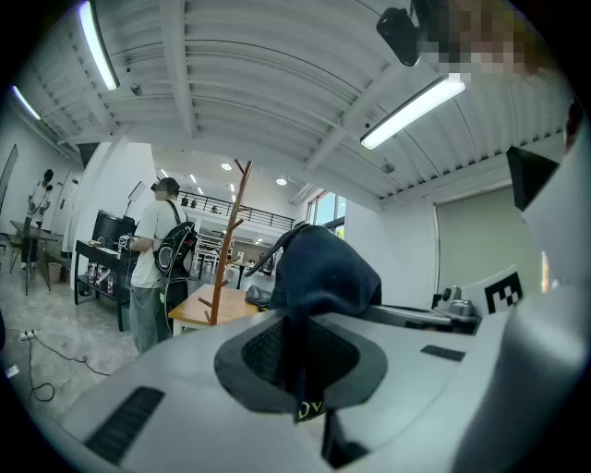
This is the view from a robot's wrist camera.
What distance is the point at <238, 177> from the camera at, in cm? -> 640.9cm
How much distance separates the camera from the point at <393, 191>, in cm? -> 244.0cm
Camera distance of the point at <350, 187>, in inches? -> 100.1in
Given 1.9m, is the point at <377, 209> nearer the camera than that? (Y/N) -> N
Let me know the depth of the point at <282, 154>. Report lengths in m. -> 2.068m
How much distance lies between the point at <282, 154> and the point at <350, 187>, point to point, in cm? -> 143.1cm
